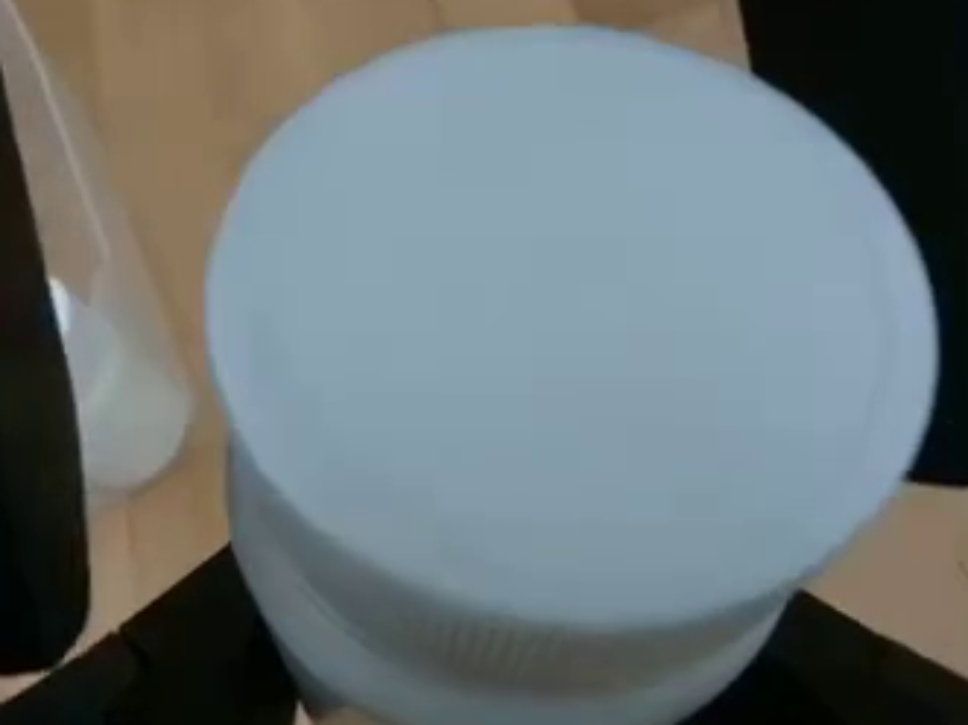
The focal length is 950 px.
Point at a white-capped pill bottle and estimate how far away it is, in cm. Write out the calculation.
Pixel: (565, 390)
Edge pixels: (230, 427), (938, 337)
Size in pixels = sqrt((938 - 230)^2 + (427 - 337)^2) = 714 px
Real size: about 3.5 cm
Depth = focal length * real size / size in pixels = 950 * 3.5 / 714 = 4.7 cm
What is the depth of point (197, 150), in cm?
36.6
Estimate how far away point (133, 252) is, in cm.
34.0
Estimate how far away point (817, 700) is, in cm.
6.5
